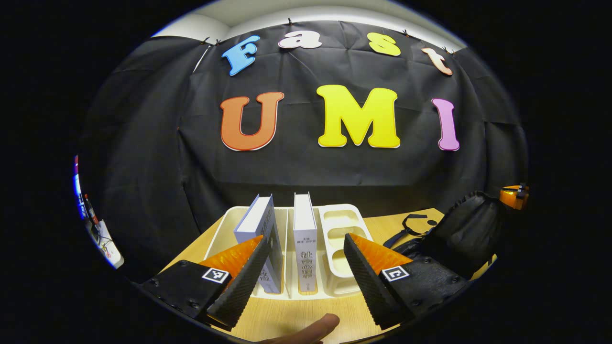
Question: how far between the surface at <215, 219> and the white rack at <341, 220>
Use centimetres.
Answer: 66.6 centimetres

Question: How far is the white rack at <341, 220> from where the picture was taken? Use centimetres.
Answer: 34.0 centimetres

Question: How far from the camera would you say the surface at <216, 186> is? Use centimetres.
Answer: 61.7 centimetres

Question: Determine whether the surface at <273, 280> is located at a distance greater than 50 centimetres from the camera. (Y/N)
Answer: N

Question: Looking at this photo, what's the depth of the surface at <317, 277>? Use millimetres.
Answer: 300 millimetres

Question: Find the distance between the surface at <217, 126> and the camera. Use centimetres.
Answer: 56.5 centimetres

